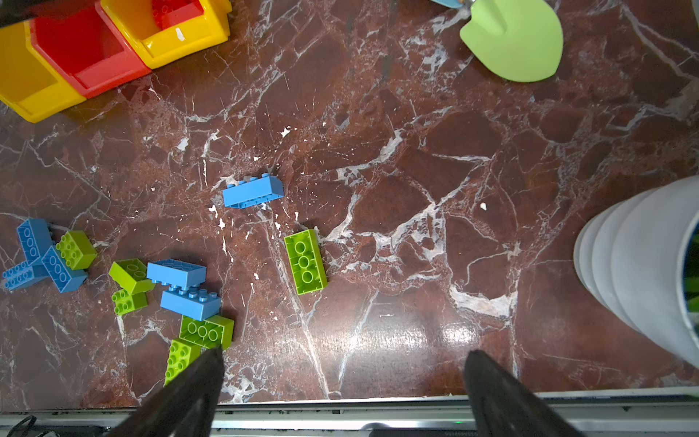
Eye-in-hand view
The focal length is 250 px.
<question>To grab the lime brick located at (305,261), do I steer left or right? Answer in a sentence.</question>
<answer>To grasp the lime brick located at (305,261), the jaws have to slide left.</answer>
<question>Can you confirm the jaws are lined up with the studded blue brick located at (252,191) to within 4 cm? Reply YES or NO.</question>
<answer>NO</answer>
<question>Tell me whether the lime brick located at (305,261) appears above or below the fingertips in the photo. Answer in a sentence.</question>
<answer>The lime brick located at (305,261) appears above the fingertips in the photo.</answer>
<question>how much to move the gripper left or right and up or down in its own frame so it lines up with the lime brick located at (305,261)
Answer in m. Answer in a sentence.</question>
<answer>To center the lime brick located at (305,261) on the tool axis, the gripper moves 0.037 m to the left and 0.082 m down.</answer>
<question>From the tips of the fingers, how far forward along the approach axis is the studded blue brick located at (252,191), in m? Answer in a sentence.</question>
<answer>The fingertips would draw level with the studded blue brick located at (252,191) after a forward move of 0.209 m.</answer>
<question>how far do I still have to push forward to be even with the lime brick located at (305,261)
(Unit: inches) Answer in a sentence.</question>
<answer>In the pointing direction, the distance still to close between the jaws and the lime brick located at (305,261) is 6.8 in.</answer>
